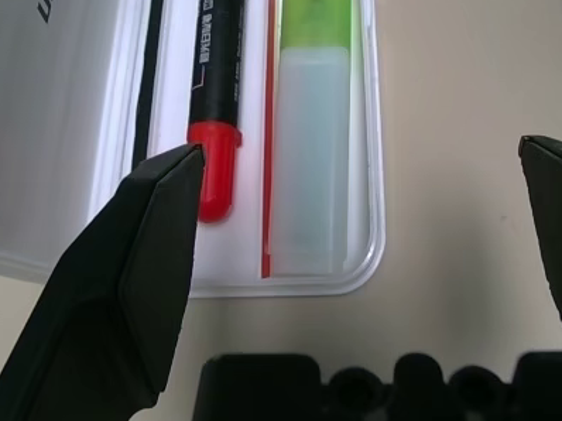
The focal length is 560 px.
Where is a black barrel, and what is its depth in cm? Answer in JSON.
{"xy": [215, 67], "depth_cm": 20.5}
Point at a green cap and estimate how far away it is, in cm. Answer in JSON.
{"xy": [317, 10], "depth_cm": 21.5}
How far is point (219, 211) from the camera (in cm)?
19.1
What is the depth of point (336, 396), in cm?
6.4
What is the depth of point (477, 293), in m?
0.18
